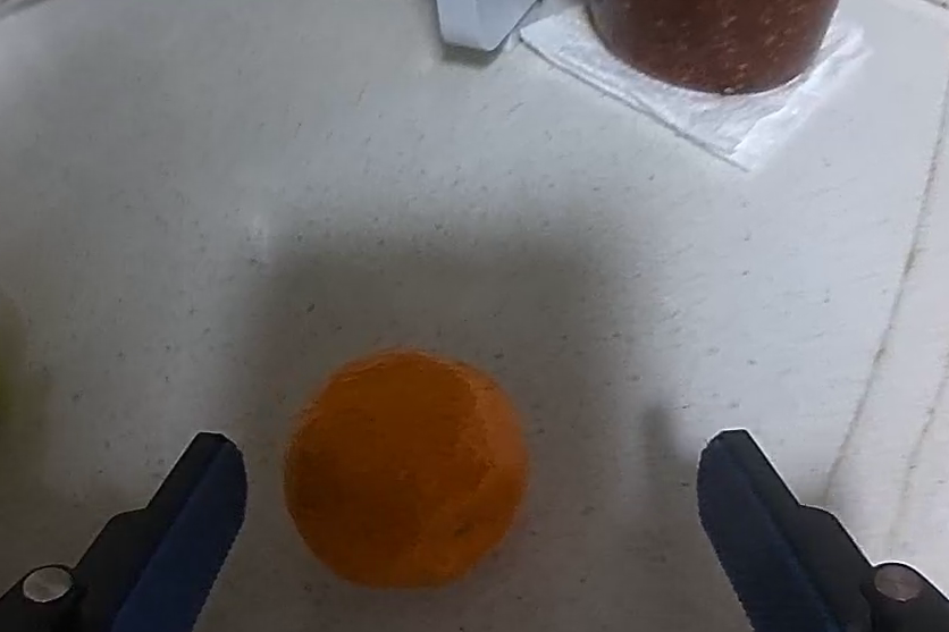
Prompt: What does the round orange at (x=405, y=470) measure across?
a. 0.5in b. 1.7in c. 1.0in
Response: b

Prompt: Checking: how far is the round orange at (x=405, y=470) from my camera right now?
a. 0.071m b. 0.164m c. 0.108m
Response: c

